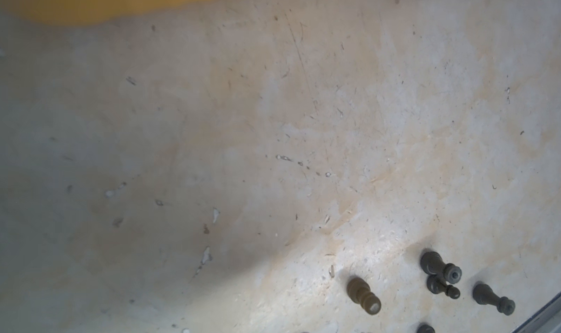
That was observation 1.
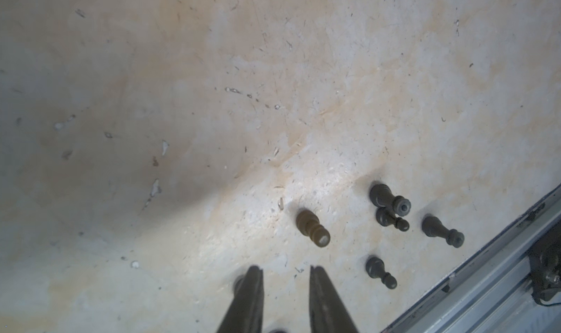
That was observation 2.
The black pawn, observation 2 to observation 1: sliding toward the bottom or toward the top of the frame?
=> toward the bottom
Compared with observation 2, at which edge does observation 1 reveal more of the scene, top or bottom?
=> top
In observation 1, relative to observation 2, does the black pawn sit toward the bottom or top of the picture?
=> bottom
